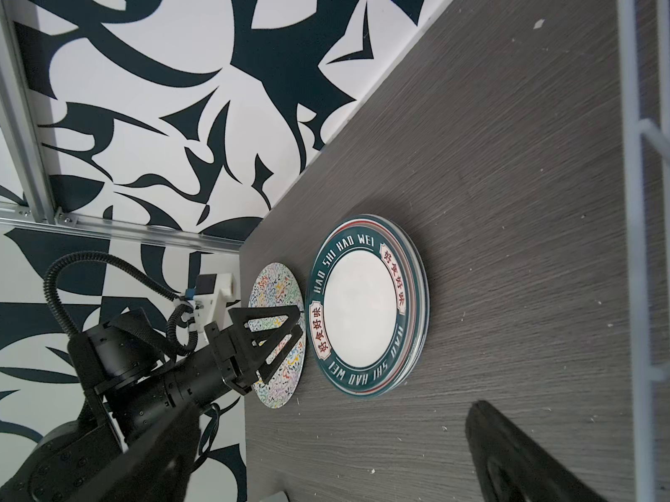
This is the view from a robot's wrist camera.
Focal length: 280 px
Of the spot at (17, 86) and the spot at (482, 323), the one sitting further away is the spot at (17, 86).
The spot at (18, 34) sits 32.6 cm from the camera.
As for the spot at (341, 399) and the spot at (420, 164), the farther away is the spot at (341, 399).
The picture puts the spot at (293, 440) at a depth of 46.7 cm.
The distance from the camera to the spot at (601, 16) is 21.1 cm.
